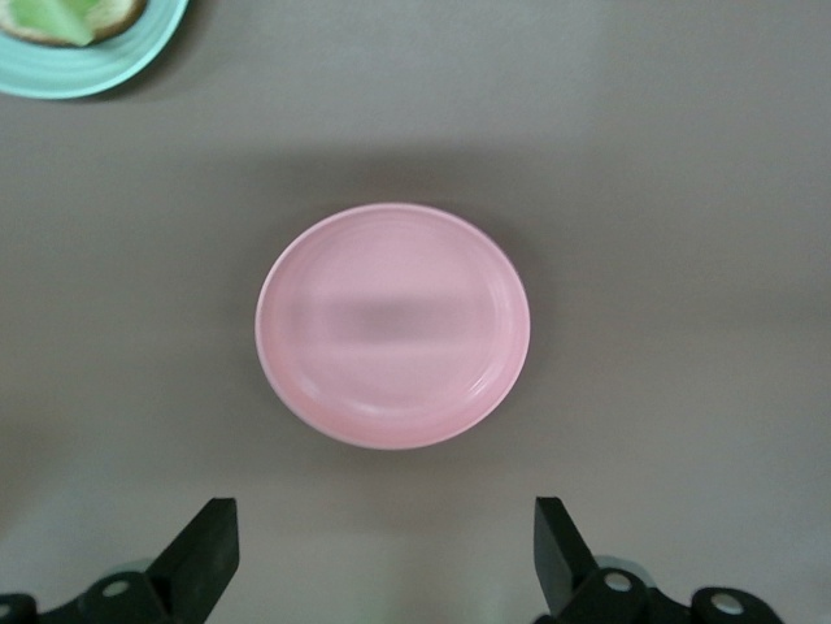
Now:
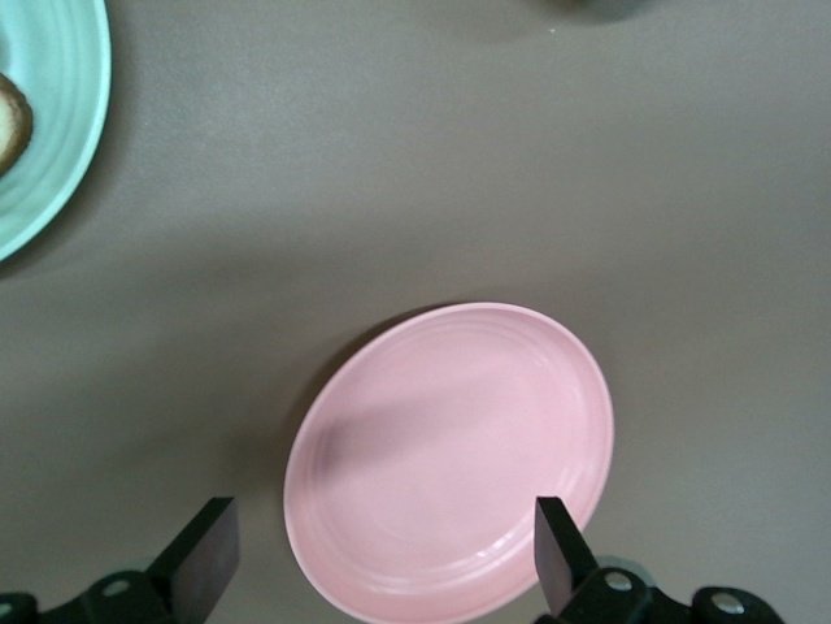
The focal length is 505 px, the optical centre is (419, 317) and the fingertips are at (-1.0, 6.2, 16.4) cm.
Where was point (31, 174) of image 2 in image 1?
[143, 33]
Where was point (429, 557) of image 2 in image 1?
[369, 396]
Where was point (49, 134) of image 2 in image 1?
[158, 5]
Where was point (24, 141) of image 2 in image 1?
[141, 7]
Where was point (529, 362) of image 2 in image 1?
[475, 274]
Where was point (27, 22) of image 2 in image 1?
out of view
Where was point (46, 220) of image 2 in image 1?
[143, 64]
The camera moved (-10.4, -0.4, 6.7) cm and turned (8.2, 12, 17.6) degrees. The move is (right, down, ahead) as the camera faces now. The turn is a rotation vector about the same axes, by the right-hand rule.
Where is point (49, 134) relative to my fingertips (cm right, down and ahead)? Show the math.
Match in image 1: (158, 5)
Lens distortion: small
With the camera's turn undone = (158, 5) rotated by (-8.2, -12, -17.6) degrees = (-53, 171)
Shift in x = -53 - 49 = -102 px
Pixels from centre = -53 - 419 = -472 px
Depth = (focal length · move right - pixels from centre · move ahead) / shift = (505 · (-10.4) - (-472) · 6.7) / (-102) = (-5252 - (-3162.4)) / (-102) = -2089.6 / (-102) = 20.5 cm
Right of the camera ≈ -15.2 cm
Down from the camera ≈ -7.5 cm
From the fingertips = (right, down, depth) - fingertips = (-15.2, -7.5, 20.5) - (-1.0, 6.2, 16.4) = (-14.2, -13.7, 4.1) cm
Between the fingers? no
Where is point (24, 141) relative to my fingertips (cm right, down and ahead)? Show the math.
Match in image 1: (141, 7)
Lens distortion: small
With the camera's turn undone = (141, 7) rotated by (-8.2, -12, -17.6) degrees = (-74, 177)
Shift in x = -74 - 24 = -98 px
Pixels from centre = -74 - 419 = -493 px
Depth = (focal length · move right - pixels from centre · move ahead) / shift = (505 · (-10.4) - (-493) · 6.7) / (-98) = (-5252 - (-3303.1)) / (-98) = -1948.9 / (-98) = 19.9 cm
Right of the camera ≈ -15.8 cm
Down from the camera ≈ -7.0 cm
From the fingertips = (right, down, depth) - fingertips = (-15.8, -7.0, 19.9) - (-1.0, 6.2, 16.4) = (-14.8, -13.2, 3.5) cm
Between the fingers? no
